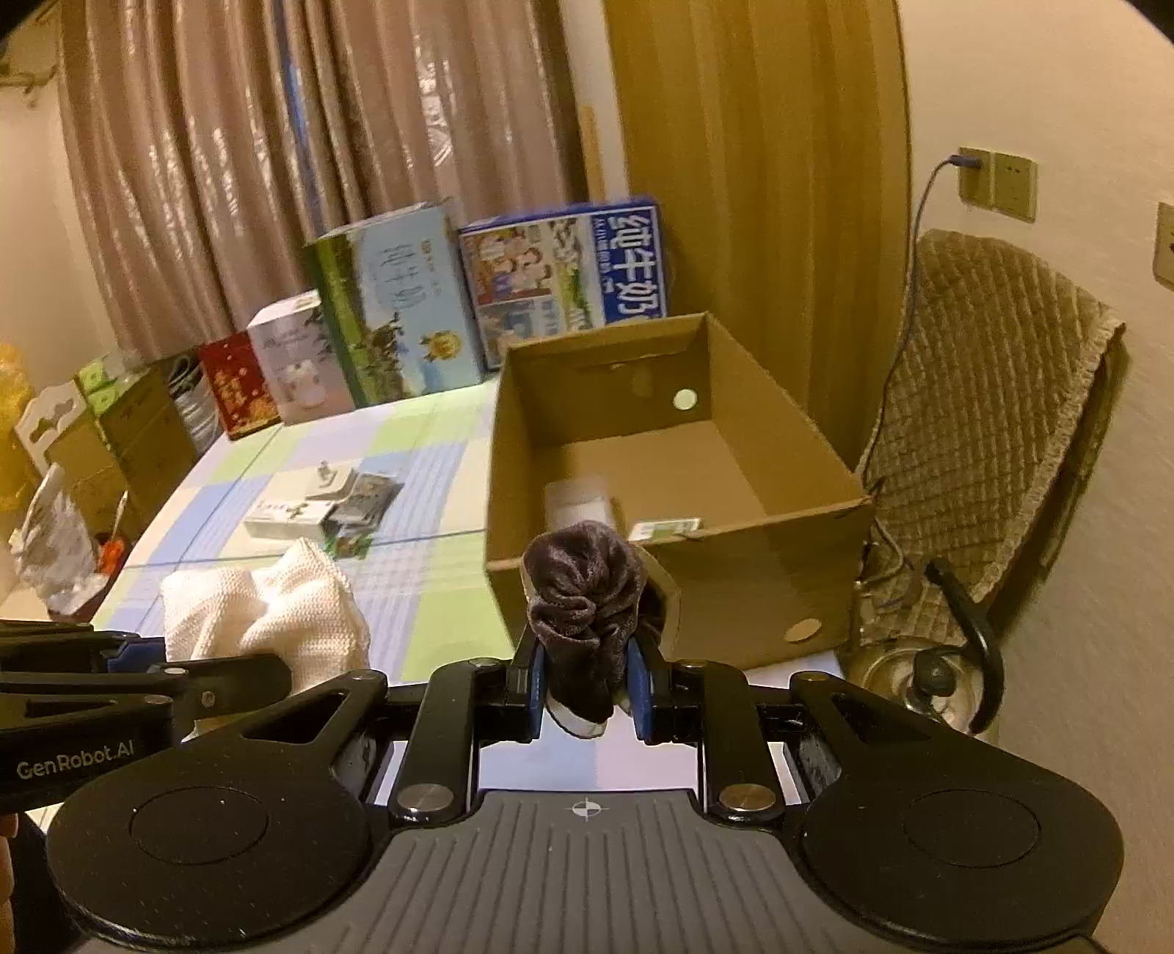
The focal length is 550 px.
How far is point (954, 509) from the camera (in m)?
0.682
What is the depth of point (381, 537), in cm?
53.2
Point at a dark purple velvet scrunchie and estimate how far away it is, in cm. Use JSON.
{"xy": [584, 602], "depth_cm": 13.1}
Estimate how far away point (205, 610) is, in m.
0.152
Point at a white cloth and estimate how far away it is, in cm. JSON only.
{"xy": [272, 610], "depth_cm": 16.9}
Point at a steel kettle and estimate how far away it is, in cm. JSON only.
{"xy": [916, 676], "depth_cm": 42.5}
